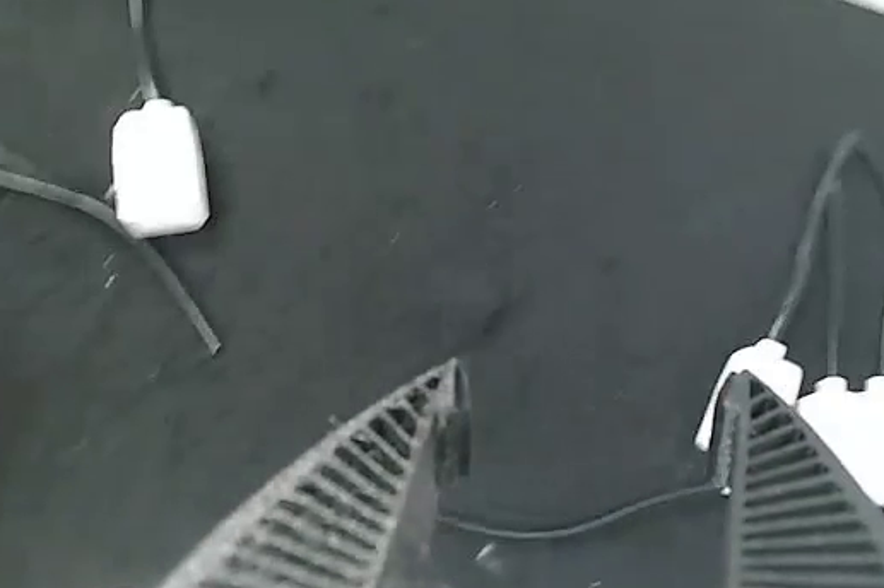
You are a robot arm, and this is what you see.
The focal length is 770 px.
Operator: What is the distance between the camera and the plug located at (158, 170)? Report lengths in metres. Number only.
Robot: 0.318
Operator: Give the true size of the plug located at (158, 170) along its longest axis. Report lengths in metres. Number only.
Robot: 0.058
